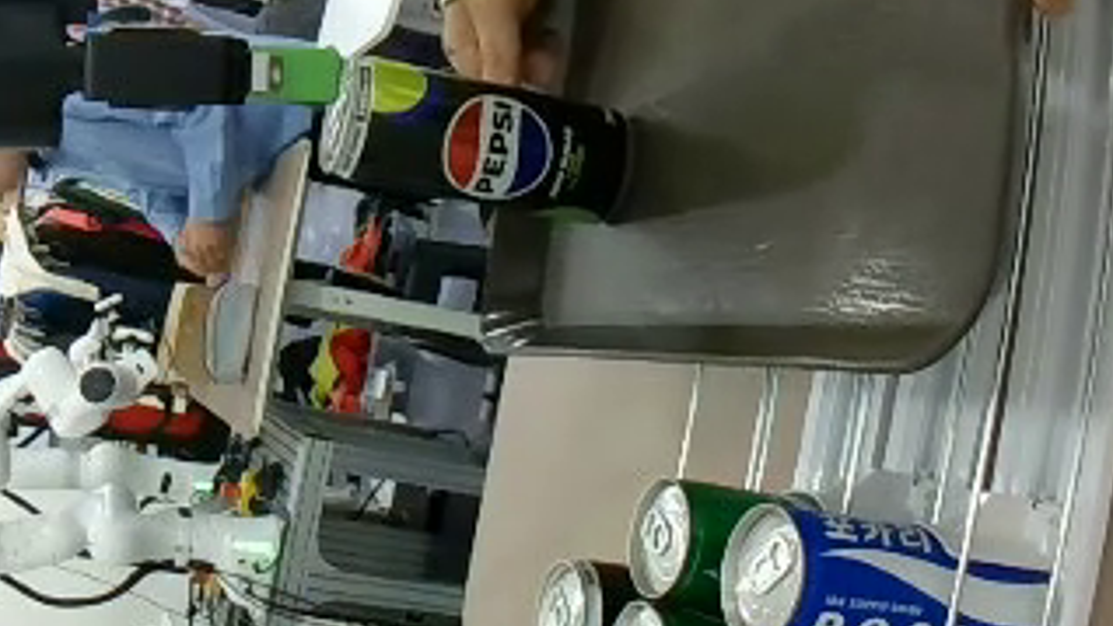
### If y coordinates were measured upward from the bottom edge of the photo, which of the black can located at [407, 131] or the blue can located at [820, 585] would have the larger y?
the black can

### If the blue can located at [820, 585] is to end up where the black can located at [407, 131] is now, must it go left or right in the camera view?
left

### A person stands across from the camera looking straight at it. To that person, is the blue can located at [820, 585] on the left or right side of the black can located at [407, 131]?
left

